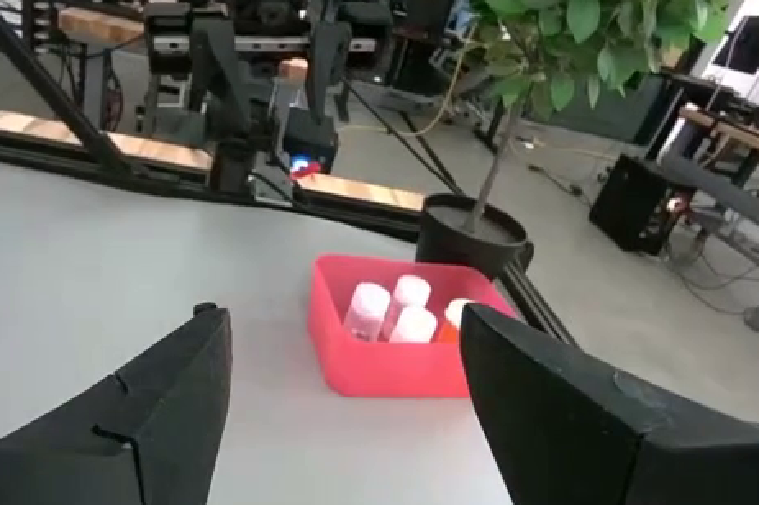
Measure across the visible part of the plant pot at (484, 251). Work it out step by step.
Physical size ≈ 10.9 cm
Edges: (420, 224), (524, 249)
Size in the image = √((524 − 420)² + (249 − 224)²) = 107 px
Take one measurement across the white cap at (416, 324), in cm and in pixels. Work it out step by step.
Physical size ≈ 3.4 cm
Edges: (395, 324), (436, 324)
Size in the image = 436 − 395 = 41 px
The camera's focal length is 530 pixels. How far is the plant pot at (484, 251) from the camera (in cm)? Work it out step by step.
Depth = focal length × physical size / size in the image = 530 × 10.9 / 107 = 54.0 cm
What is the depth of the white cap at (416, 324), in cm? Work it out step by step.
Depth = focal length × physical size / size in the image = 530 × 3.4 / 41 = 44.0 cm
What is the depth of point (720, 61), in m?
3.472
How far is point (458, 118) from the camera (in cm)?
492.8
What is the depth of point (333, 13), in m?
0.386
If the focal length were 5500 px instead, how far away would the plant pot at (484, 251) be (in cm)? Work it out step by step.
Depth = focal length × physical size / size in the image = 5500 × 10.9 / 107 = 560.3 cm
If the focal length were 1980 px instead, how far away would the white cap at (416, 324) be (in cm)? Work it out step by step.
Depth = focal length × physical size / size in the image = 1980 × 3.4 / 41 = 164.2 cm
